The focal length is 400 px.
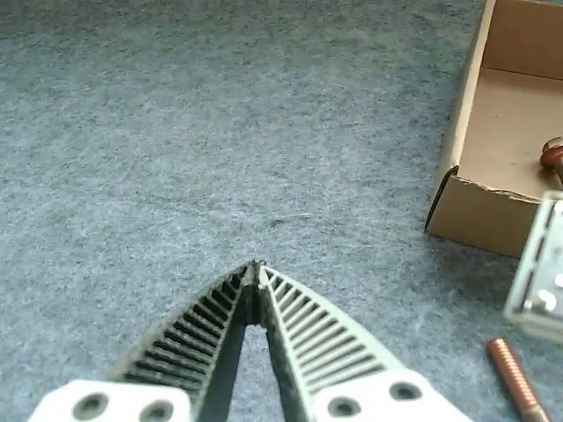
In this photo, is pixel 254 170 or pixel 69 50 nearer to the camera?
pixel 254 170

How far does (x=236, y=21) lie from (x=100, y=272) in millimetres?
247

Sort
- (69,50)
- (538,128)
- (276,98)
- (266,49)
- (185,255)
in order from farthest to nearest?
1. (69,50)
2. (266,49)
3. (276,98)
4. (538,128)
5. (185,255)

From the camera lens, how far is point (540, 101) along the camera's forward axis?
0.25 metres

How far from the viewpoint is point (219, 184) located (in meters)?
0.24

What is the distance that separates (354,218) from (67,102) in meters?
0.24

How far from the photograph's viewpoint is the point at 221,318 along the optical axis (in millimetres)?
107

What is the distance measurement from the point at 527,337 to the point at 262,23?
0.995ft

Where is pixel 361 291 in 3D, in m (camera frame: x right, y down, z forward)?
(0.039, 0.040, 0.196)

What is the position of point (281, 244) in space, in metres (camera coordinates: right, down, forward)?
(0.000, 0.019, 0.216)

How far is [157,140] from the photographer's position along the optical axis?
27.4cm

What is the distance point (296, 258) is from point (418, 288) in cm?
6.2

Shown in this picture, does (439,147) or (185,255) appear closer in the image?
(185,255)

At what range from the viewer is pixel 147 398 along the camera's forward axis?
72 millimetres

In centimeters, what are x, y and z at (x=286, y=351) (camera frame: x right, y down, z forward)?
(0.1, 3.3, 9.3)

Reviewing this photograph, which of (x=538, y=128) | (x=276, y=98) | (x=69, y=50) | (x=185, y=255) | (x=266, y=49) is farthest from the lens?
(x=69, y=50)

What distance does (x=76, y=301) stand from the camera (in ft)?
0.69

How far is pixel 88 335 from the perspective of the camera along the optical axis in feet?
0.65

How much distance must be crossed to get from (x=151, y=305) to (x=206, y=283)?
0.096 ft

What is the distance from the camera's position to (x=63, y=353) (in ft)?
0.63

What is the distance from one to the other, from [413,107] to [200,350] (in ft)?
0.75

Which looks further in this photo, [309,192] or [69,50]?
[69,50]

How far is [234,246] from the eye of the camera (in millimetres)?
218
